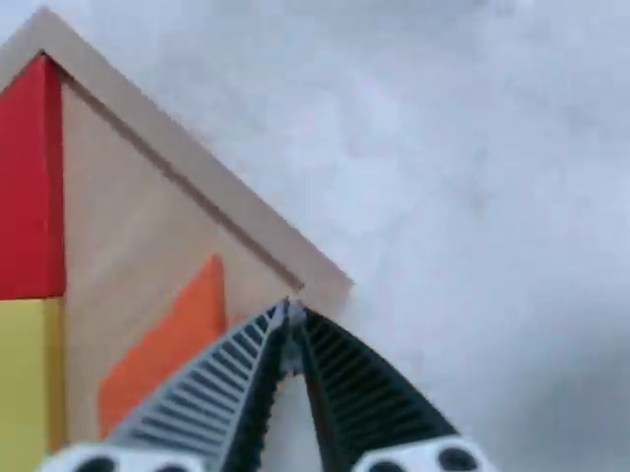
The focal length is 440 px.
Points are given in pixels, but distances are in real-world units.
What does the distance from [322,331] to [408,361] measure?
3.3cm

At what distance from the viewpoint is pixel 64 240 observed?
0.431 feet

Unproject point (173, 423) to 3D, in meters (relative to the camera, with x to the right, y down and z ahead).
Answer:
(-0.026, 0.035, 0.083)

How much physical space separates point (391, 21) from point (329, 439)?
117mm

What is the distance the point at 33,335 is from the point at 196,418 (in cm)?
6.8

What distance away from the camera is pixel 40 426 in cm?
12.2

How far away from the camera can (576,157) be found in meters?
0.131

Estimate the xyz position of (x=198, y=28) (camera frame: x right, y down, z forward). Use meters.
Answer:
(-0.036, -0.064, 0.137)

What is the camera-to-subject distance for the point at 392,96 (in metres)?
0.133

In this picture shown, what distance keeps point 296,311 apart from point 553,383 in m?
0.076

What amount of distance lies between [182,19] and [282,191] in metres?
0.062

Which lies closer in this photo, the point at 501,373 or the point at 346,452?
the point at 346,452

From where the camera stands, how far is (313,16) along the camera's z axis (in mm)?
136

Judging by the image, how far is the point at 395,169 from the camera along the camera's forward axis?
132mm

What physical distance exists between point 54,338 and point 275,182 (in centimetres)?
7.7

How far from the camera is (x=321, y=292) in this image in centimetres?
12.9

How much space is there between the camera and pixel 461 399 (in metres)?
0.128

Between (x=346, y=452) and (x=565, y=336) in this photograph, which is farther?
(x=565, y=336)

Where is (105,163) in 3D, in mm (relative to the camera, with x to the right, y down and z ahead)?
(-62, -22, 132)

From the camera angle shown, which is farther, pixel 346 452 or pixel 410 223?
pixel 410 223

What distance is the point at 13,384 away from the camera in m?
0.122
